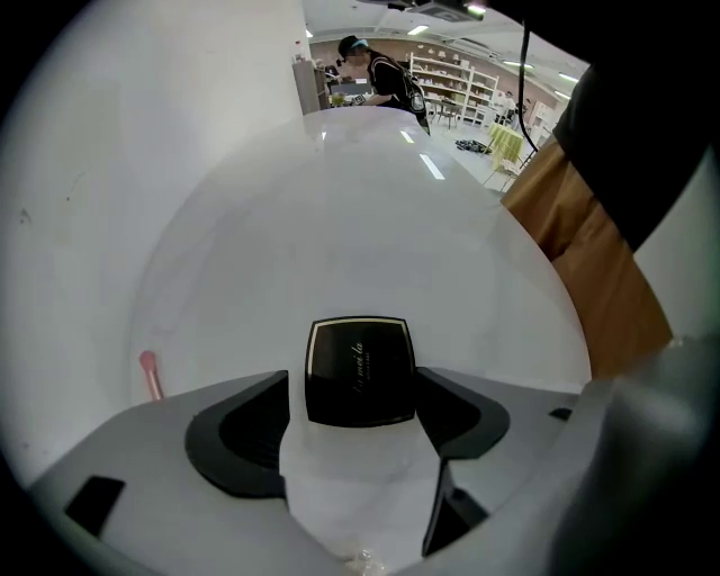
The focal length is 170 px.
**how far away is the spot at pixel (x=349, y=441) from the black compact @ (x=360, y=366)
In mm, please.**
Looks like 63 mm.

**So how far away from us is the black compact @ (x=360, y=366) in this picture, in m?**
Looks like 0.091 m.

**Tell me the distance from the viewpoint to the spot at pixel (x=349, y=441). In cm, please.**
Looks like 9.3 cm.

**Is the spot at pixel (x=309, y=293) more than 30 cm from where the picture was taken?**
no

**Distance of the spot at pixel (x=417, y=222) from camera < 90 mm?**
no

